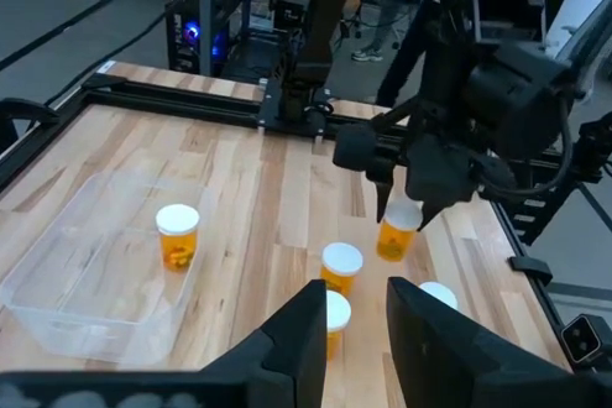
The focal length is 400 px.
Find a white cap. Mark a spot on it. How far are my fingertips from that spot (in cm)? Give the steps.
Where the fingertips would meet: at (361, 296), depth ≈ 11.0 cm
White cap: at (177, 215), depth ≈ 44.0 cm
Forward = object depth - fingertip depth = 44.0 - 11.0 = 33.0 cm
Right of the fingertips ≈ -17.2 cm
Down from the fingertips ≈ -3.1 cm
Straight-line distance = √(forward² + right² + down²) = √(33.0² + (-17.2)² + (-3.1)²) = 37.3 cm
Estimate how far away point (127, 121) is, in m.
0.691
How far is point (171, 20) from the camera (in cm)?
250.5
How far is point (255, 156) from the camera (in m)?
0.682
